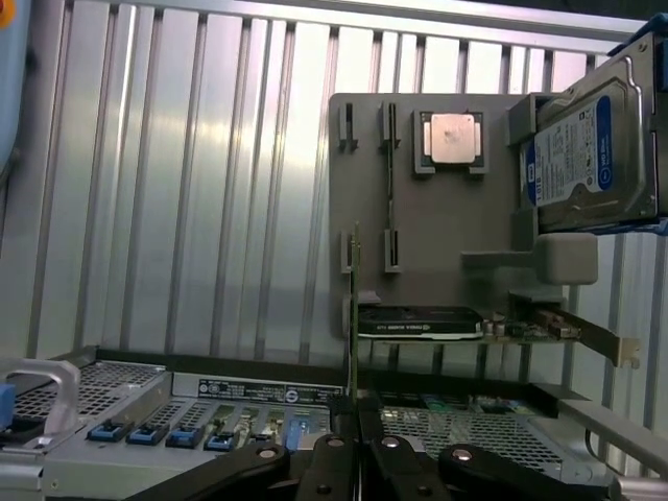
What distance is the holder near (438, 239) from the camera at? 36.1 cm
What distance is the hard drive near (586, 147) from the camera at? 27.1 cm
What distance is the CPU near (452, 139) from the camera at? 35.0 cm
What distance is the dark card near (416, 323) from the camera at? 28.8 cm
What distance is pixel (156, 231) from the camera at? 35.9 cm
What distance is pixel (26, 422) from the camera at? 22.0 cm
